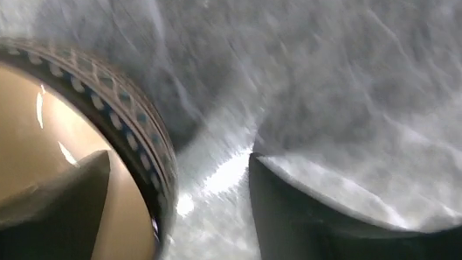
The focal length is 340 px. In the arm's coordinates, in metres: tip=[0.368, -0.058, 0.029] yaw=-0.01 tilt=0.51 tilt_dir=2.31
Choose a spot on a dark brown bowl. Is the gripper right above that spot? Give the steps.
Dark brown bowl: at (8, 120)
Spot straight below the gripper: (190, 141)
Error right in the picture ≈ -0.076 m
Error up in the picture ≈ 0.013 m
Picture right, in the arm's axes = (cos(yaw), sin(yaw)) = (cos(-0.01), sin(-0.01)) = (1.000, -0.010)
Picture up, in the arm's axes = (-sin(yaw), cos(yaw)) = (0.010, 1.000)
Move = error right × picture right + error up × picture up = -0.076 × (1.000, -0.010) + 0.013 × (0.010, 1.000) = (-0.076, 0.014) m
Goal = tip + move = (0.368, -0.058) + (-0.076, 0.014) = (0.292, -0.044) m
Distance to move = √((-0.076)² + 0.014²) = 0.077 m
Lined up (within 0.02 m)? 0.077 ≥ 0.02, so no
